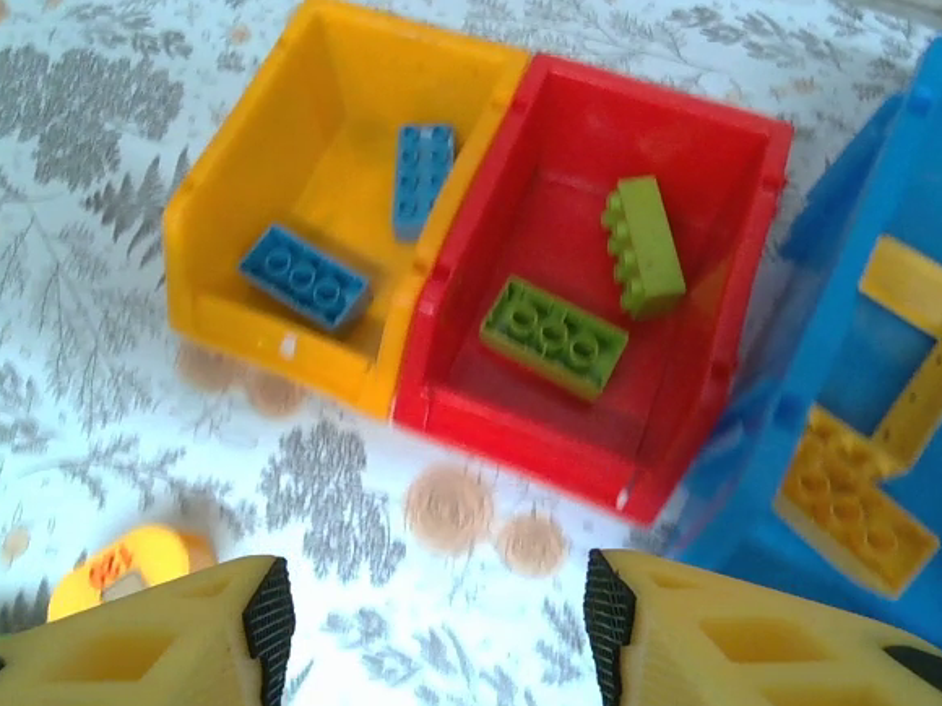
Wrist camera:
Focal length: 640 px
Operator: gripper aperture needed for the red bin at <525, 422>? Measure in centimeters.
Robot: That'd be about 12.0cm.
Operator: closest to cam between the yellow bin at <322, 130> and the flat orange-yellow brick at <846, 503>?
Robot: That's the flat orange-yellow brick.
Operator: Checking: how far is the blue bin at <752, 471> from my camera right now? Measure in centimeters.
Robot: Estimated at 19.3cm.
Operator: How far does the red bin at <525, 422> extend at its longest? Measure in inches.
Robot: That's around 7.1in.
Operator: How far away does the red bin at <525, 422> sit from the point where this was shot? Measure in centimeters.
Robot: 26.5cm from the camera.
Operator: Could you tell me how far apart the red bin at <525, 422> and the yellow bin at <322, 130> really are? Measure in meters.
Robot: It's about 0.203m.
